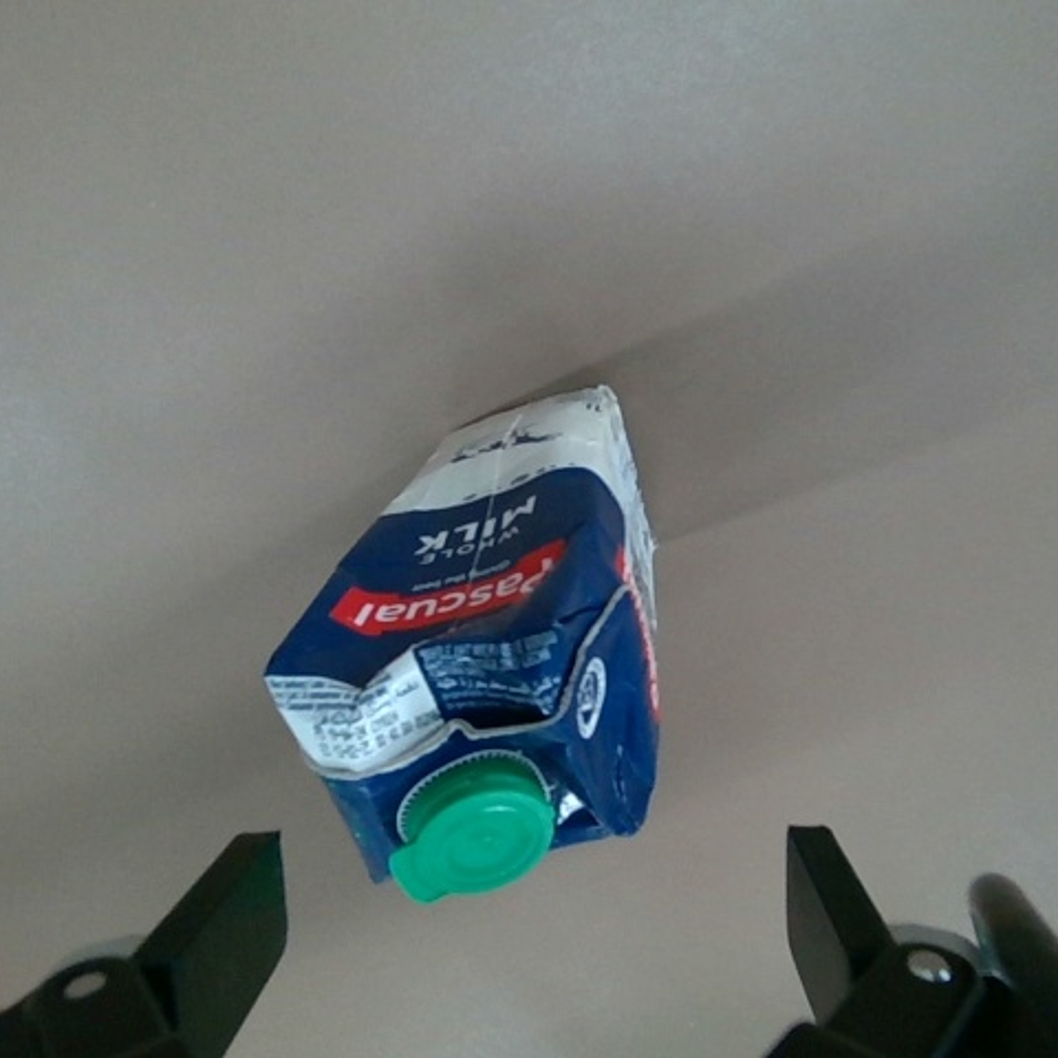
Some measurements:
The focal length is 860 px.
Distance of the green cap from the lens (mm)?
181 mm, roughly.
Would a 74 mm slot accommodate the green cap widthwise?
Yes
